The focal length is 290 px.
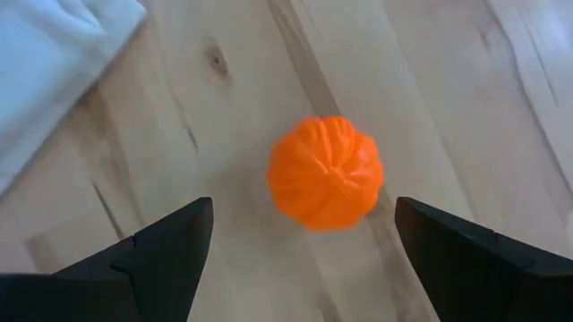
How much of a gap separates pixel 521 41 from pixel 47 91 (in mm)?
232

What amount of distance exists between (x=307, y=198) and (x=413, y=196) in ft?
0.231

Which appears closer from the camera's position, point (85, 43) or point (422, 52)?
point (85, 43)

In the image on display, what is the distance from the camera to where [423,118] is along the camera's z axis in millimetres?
156

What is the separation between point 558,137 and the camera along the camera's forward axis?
15.9 cm

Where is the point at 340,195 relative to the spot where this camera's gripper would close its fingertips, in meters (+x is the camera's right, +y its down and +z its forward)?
(0.011, -0.004, 0.008)

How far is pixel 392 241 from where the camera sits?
0.510 feet

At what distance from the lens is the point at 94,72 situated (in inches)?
5.39

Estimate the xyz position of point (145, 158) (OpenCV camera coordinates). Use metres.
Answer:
(-0.072, -0.001, 0.150)

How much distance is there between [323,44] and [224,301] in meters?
0.145

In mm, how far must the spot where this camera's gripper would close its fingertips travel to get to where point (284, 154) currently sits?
27

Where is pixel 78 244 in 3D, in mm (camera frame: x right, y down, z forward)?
(-107, 44, 148)

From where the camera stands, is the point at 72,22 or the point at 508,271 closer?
the point at 508,271

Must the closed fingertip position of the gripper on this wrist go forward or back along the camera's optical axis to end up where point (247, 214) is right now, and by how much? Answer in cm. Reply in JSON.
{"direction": "forward", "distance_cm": 4.3}

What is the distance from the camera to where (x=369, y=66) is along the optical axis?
15.4 cm

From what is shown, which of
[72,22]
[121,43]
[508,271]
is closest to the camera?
[508,271]

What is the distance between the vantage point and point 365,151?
0.399ft

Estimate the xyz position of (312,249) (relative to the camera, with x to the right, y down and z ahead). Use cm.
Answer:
(1.4, 4.8, 15.4)

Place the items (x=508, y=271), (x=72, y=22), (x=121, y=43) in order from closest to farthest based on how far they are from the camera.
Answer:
(x=508, y=271) → (x=72, y=22) → (x=121, y=43)

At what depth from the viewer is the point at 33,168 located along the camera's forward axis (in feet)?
0.482

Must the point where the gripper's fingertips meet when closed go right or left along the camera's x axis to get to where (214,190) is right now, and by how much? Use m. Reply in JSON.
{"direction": "left", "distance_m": 0.048}

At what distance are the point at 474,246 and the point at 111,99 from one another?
165 mm

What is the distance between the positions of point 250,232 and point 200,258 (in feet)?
0.203

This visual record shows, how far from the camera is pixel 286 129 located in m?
0.152

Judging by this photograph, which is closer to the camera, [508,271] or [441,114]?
[508,271]

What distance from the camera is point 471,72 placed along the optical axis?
0.514 feet

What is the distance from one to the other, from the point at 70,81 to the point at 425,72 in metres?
0.171
